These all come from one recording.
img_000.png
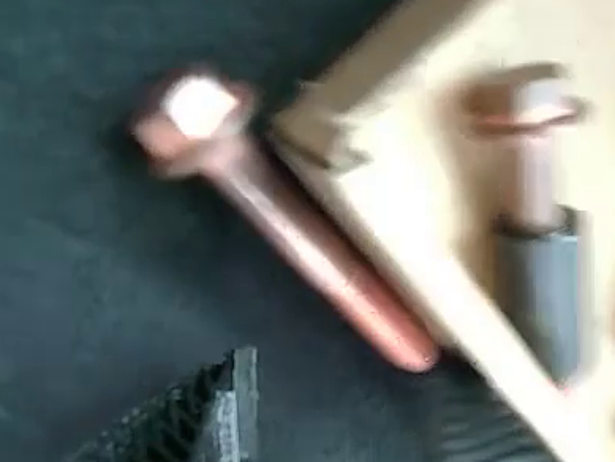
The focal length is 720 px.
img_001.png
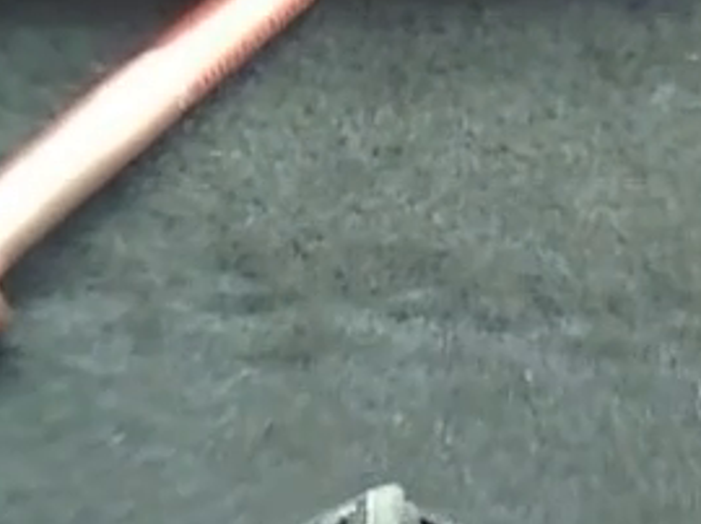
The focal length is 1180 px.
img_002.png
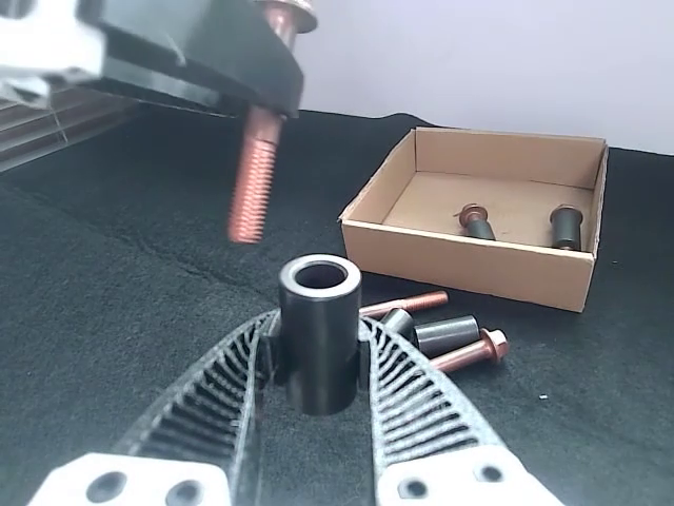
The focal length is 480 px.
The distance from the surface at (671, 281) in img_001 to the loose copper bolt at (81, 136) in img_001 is 85 millimeters.
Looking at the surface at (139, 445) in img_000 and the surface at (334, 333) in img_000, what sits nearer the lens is the surface at (139, 445) in img_000.
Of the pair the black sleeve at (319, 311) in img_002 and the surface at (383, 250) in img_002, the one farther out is the surface at (383, 250) in img_002.
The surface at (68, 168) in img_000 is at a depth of 124 millimeters.
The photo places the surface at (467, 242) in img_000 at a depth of 144 millimeters.
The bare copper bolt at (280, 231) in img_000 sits 126 millimeters from the camera.
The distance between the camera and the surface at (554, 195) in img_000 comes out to 132 millimeters.
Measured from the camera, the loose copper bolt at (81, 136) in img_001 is 149 millimeters away.
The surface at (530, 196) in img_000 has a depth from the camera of 132 millimeters.
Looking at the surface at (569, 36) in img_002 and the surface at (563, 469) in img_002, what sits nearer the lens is the surface at (563, 469) in img_002.
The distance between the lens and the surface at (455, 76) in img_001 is 173 millimeters.
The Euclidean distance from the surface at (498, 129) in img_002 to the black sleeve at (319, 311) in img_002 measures 437 millimeters.
